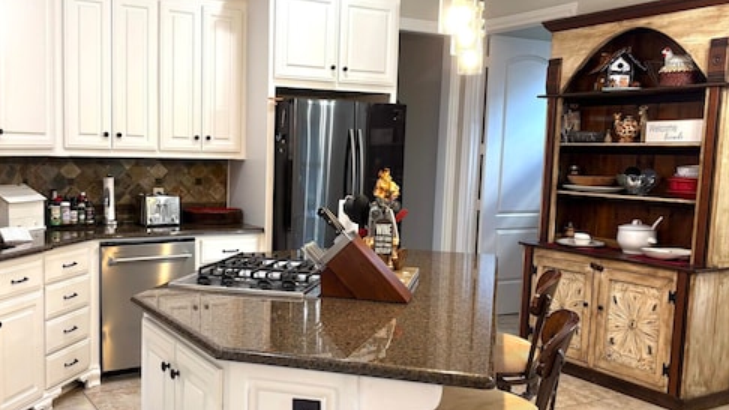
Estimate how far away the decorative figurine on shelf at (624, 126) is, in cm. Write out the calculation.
Endpoints: (626, 114), (626, 143)
True size ≈ 18.7 cm
Apparent size = 143 - 114 = 29 px
Focal length ≈ 690 px
Depth = focal length * true size / apparent size = 690 * 18.7 / 29 = 444.9 cm
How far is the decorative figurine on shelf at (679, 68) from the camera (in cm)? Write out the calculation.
Endpoints: (668, 46), (668, 86)
True size ≈ 23.0 cm
Apparent size = 86 - 46 = 40 px
Depth = focal length * true size / apparent size = 690 * 23.0 / 40 = 396.8 cm
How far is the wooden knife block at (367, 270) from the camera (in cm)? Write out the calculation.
Endpoints: (320, 292), (411, 292)
True size ≈ 31.3 cm
Apparent size = 411 - 320 = 91 px
Depth = focal length * true size / apparent size = 690 * 31.3 / 91 = 237.3 cm
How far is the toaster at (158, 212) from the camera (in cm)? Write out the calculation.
Endpoints: (140, 210), (181, 210)
True size ≈ 26.7 cm
Apparent size = 181 - 140 = 41 px
Depth = focal length * true size / apparent size = 690 * 26.7 / 41 = 449.3 cm
